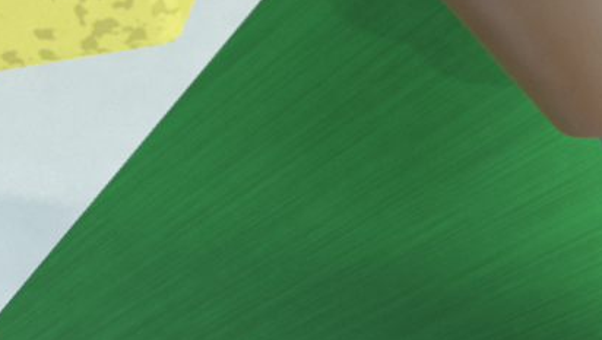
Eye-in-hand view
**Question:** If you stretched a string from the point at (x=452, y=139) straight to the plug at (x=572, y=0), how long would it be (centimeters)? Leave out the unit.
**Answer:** 4.6

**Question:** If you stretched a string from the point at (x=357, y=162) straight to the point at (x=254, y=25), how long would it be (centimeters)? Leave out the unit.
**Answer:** 3.1

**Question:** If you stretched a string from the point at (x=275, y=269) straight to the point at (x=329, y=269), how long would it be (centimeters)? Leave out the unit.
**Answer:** 1.1

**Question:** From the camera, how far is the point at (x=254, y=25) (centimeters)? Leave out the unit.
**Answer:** 12.4

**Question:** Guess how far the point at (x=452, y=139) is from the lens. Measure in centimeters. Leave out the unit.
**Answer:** 13.4

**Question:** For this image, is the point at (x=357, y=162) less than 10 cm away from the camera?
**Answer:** Nope.

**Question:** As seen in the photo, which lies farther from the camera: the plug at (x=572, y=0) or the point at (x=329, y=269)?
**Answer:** point at (x=329, y=269)

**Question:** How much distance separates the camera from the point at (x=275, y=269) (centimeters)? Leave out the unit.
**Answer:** 16.1

